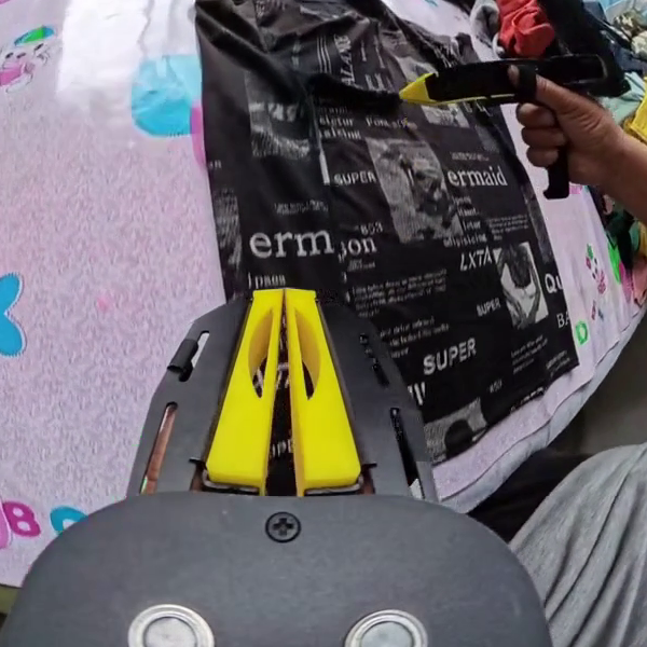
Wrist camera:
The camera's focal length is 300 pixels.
How far from the camera would you say the point at column 318, row 225 is? Use centimetres. Digits only.
26.0
I need to know: is the point at column 507, row 270 nearer the camera than the point at column 332, row 269 is? Reply YES or NO.
NO
Is the distance from the camera to the point at column 412, row 288 greater than the distance to the point at column 278, row 154? Reply YES or NO.
YES
Could you tell me how far apart the point at column 332, row 269 and the point at column 507, row 270 really are? Use centimetres. Digits only.
25.8
